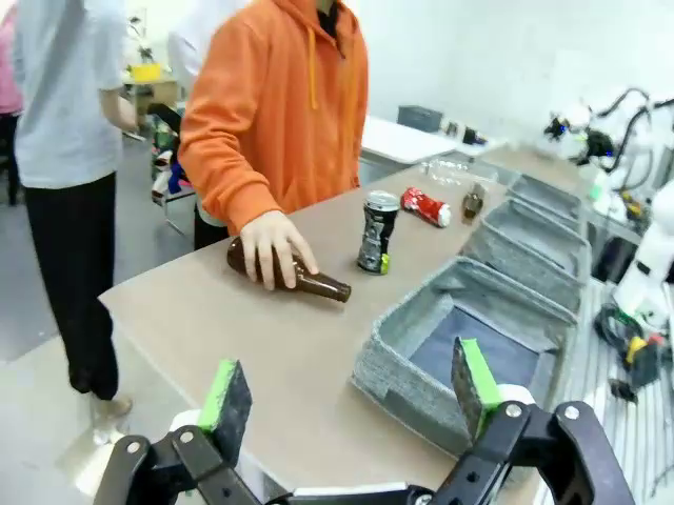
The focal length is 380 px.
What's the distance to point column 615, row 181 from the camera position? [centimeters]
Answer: Approximately 162.3 cm.
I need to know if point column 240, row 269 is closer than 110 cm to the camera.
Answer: Yes.
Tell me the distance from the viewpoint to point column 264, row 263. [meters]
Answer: Approximately 0.525 m.
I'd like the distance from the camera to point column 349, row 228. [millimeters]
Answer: Approximately 761 mm.
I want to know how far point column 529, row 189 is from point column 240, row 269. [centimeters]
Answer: Approximately 95.0 cm.
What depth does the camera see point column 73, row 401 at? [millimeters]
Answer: Approximately 1137 mm.
